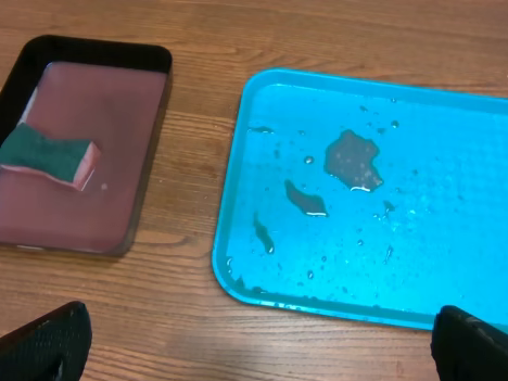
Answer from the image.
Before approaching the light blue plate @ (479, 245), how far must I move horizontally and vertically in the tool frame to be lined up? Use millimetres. right: 244 mm, down: 150 mm
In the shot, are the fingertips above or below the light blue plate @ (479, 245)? below
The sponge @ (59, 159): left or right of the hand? left
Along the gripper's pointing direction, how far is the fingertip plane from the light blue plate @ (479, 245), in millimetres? ~257 mm
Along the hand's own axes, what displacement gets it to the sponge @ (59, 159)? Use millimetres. left: 217 mm, down: 58 mm, forward: 285 mm
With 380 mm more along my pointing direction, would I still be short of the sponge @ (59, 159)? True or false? false
